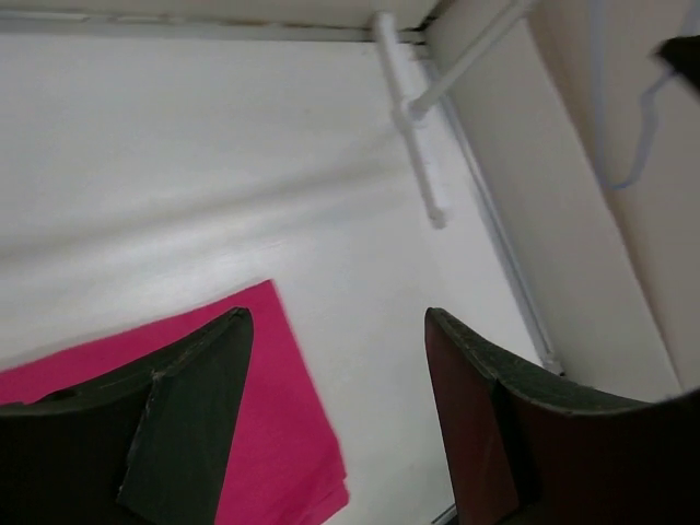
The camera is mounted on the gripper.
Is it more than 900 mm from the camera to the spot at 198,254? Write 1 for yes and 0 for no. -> 0
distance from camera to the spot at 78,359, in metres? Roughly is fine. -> 0.40
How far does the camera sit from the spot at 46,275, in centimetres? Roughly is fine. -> 41
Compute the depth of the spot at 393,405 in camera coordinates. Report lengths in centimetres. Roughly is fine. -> 56
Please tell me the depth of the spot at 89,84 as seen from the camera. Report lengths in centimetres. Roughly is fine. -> 48
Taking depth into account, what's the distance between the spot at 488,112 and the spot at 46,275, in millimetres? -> 706
